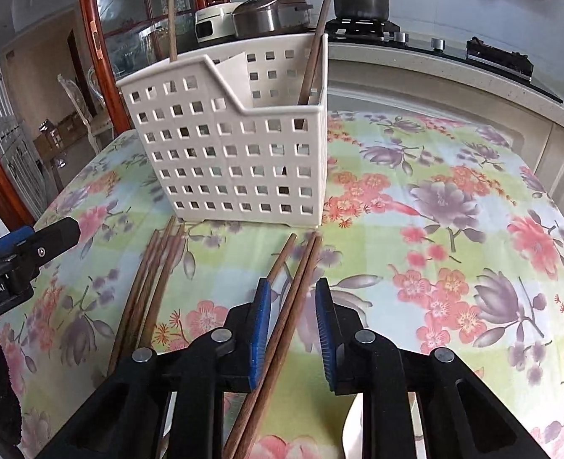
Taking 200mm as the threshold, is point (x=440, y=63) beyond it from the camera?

yes

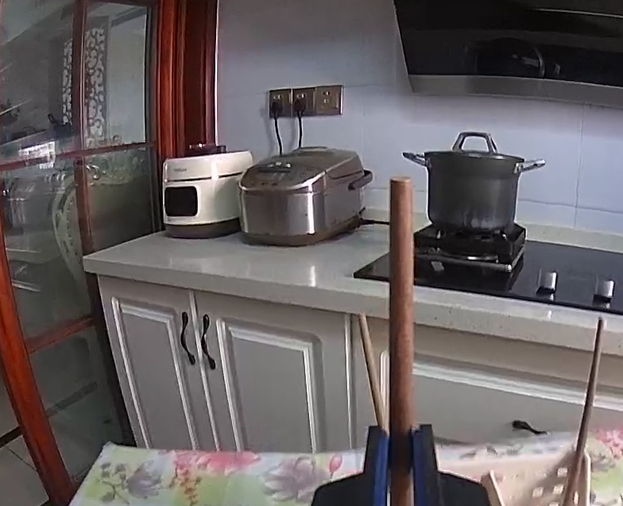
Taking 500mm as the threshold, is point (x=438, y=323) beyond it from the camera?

yes

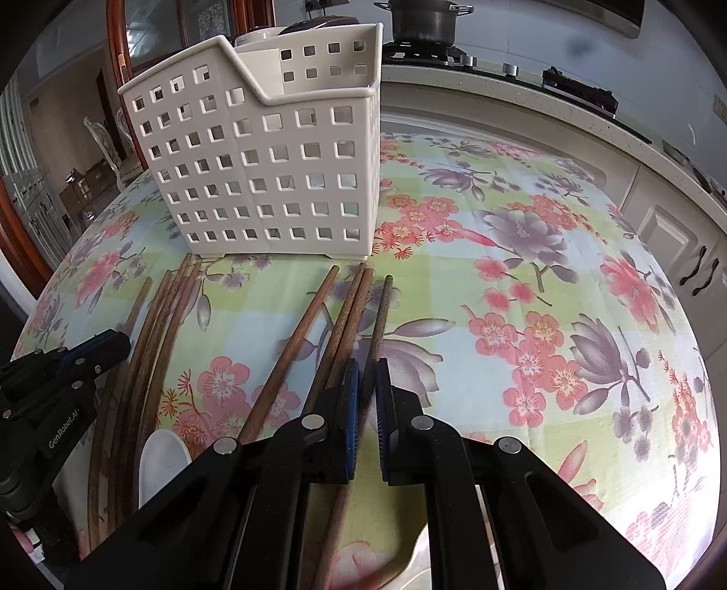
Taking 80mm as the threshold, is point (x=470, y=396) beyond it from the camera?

yes

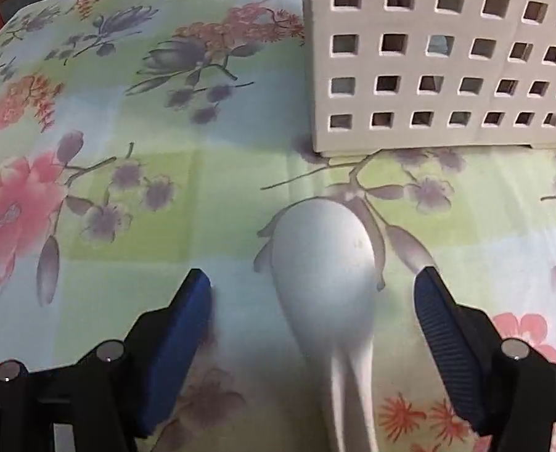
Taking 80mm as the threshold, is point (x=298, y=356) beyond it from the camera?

yes

